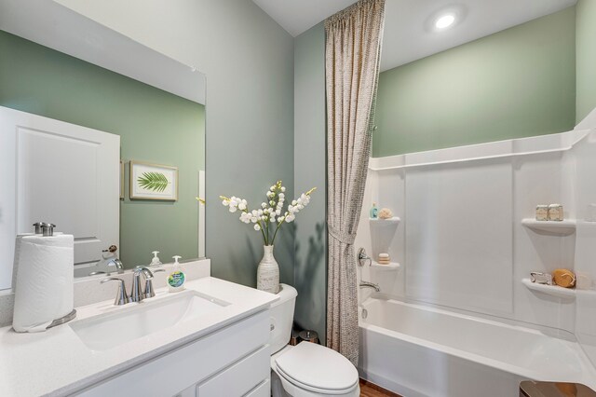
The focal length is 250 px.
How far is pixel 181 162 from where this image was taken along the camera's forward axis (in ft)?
4.30

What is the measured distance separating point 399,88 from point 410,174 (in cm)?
89

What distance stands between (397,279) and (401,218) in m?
0.58

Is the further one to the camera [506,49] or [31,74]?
[506,49]

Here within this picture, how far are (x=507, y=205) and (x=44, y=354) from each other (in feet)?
8.62

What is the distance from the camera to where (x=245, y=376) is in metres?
0.94

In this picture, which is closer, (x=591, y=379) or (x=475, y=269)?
(x=591, y=379)

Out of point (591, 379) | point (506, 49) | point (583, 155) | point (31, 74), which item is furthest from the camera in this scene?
point (506, 49)

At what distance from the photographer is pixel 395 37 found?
2094 millimetres

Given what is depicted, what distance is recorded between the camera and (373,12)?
64.9 inches

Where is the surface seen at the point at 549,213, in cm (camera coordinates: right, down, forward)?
(176, 11, 172)

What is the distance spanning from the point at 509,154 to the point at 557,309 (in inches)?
44.8

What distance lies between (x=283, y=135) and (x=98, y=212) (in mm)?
1308

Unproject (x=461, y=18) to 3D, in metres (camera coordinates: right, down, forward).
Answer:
(1.23, -1.36, 1.86)

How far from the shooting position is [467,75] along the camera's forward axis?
2127mm

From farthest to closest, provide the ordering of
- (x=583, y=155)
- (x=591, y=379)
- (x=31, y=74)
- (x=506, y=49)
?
1. (x=506, y=49)
2. (x=583, y=155)
3. (x=591, y=379)
4. (x=31, y=74)

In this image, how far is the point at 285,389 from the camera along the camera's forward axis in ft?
4.22

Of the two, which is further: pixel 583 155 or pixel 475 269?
pixel 475 269

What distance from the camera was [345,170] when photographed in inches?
67.9

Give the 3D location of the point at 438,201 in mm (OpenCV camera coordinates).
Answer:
(1248, 29, 2193)

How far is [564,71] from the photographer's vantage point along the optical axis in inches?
69.6

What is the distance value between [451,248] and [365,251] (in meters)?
0.72

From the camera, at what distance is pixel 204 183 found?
1.41 meters
